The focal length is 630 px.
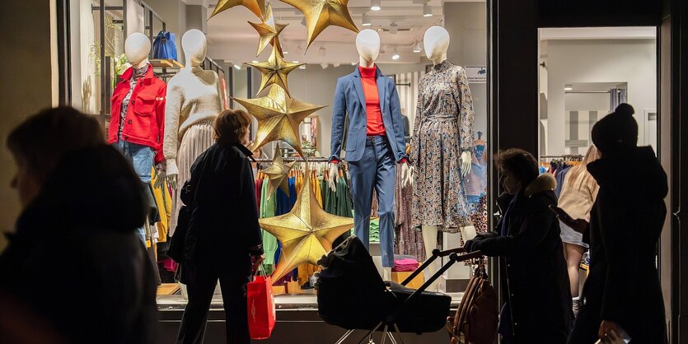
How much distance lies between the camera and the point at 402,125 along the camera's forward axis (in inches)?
190

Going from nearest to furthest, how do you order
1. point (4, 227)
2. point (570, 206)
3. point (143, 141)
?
1. point (4, 227)
2. point (570, 206)
3. point (143, 141)

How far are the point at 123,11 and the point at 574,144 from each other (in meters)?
3.73

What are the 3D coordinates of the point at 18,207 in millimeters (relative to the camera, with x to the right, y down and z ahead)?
(-664, 73, 1292)

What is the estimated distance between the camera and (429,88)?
4.86 metres

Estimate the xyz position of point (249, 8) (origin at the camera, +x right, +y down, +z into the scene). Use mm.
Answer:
(-704, -1216, 4707)

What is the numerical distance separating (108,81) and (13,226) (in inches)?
160

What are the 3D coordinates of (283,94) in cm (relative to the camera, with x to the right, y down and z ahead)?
(-46, -59, 481)

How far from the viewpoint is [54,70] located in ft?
14.2

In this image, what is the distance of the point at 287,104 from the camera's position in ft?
15.6

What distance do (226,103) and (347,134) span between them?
100 cm

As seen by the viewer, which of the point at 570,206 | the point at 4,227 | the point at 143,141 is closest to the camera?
the point at 4,227

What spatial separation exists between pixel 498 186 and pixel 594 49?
4.14 ft

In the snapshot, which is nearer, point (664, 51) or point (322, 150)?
point (664, 51)

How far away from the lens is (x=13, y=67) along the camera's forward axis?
4262 millimetres

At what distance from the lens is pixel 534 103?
13.8 ft

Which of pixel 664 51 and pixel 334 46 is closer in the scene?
pixel 664 51

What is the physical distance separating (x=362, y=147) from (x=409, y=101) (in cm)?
61

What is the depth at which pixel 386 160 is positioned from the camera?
15.7ft

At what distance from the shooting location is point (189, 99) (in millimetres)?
4805

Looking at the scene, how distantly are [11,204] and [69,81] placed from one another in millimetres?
3237

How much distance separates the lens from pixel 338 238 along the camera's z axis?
497cm
